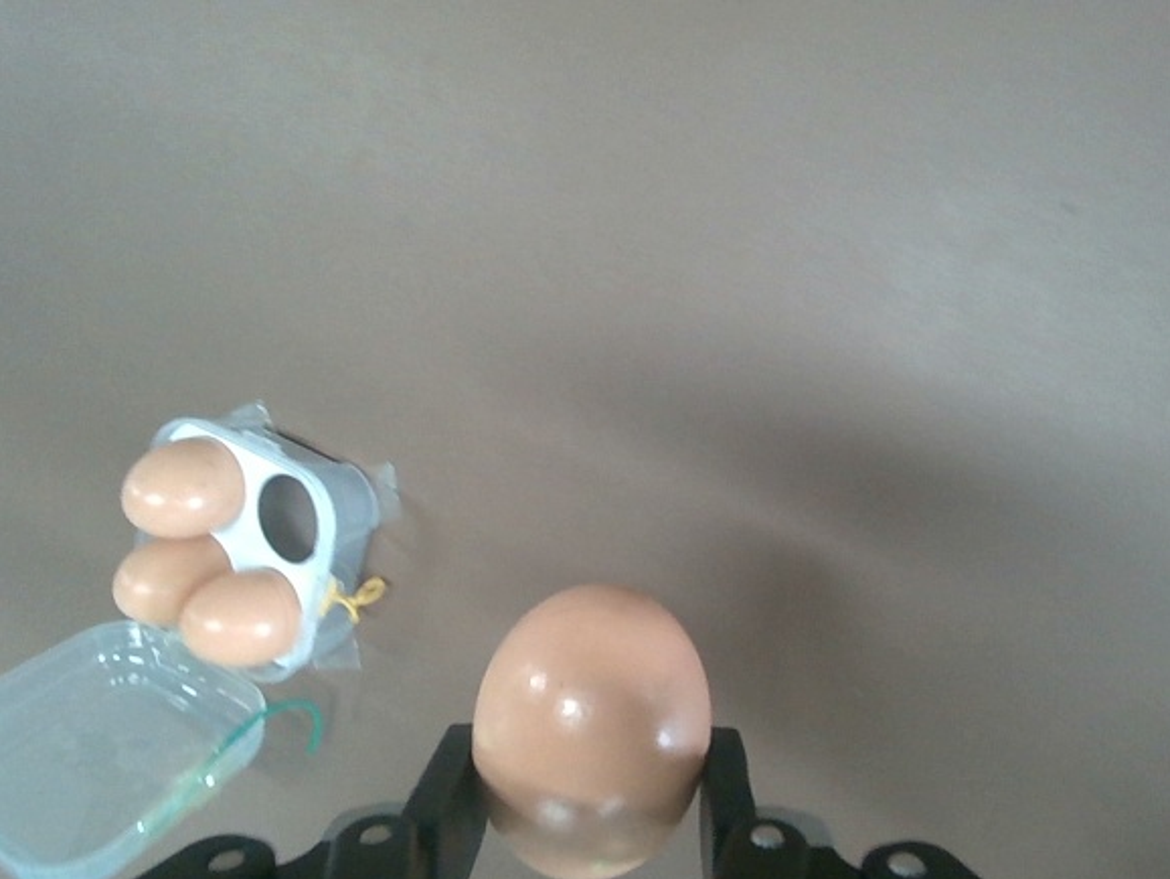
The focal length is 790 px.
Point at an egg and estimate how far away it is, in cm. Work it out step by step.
Location: (592, 717)
Edge pixels: (546, 873), (632, 592)
Size in the image = √((632 − 546)² + (873 − 592)²) = 294 px
True size ≈ 5.4 cm
Depth = focal length × true size / size in the image = 790 × 5.4 / 294 = 14.5 cm
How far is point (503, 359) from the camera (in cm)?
32.6
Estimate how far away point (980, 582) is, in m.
0.276
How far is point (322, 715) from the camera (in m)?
0.389
